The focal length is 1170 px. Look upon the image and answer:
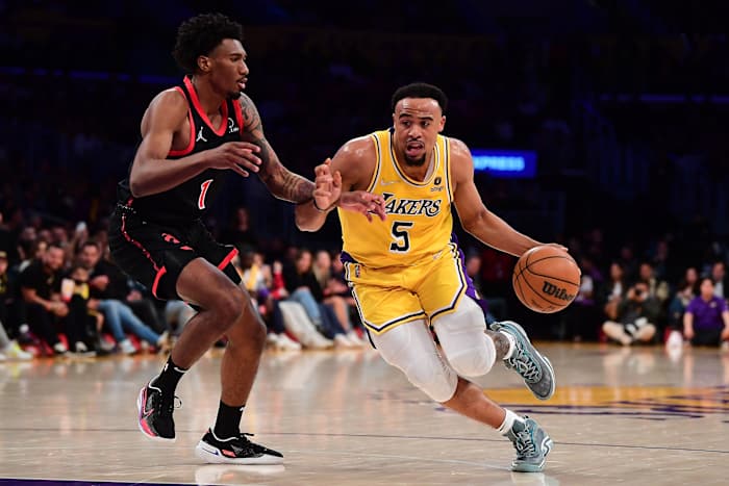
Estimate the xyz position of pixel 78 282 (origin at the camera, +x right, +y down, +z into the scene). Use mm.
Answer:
(-3253, 450, 13367)

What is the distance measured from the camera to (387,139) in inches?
237

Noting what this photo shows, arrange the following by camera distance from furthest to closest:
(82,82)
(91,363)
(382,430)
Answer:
1. (82,82)
2. (91,363)
3. (382,430)

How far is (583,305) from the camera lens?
18.0 meters

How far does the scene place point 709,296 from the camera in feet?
54.0

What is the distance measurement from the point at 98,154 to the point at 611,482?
46.8ft

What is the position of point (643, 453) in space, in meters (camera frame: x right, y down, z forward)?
(1.45, 1.10, 6.12)

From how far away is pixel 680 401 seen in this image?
9086 millimetres

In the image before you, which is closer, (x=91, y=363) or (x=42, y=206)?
(x=91, y=363)

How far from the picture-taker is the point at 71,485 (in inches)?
197

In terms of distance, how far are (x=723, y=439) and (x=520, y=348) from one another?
1.50m

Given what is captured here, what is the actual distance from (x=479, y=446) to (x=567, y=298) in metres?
1.03

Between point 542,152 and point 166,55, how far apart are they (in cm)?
747

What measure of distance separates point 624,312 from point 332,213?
5024 mm

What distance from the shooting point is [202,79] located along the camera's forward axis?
5684mm

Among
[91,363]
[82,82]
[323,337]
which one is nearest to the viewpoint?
[91,363]

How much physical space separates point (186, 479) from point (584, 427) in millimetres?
2973

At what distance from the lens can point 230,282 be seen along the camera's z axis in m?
5.56

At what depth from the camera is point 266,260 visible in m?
17.3

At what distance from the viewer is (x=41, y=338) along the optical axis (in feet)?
43.2

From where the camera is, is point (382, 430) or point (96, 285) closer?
point (382, 430)

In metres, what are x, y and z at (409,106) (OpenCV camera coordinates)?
(0.23, -0.68, 5.84)

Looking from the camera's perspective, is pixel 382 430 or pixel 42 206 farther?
pixel 42 206
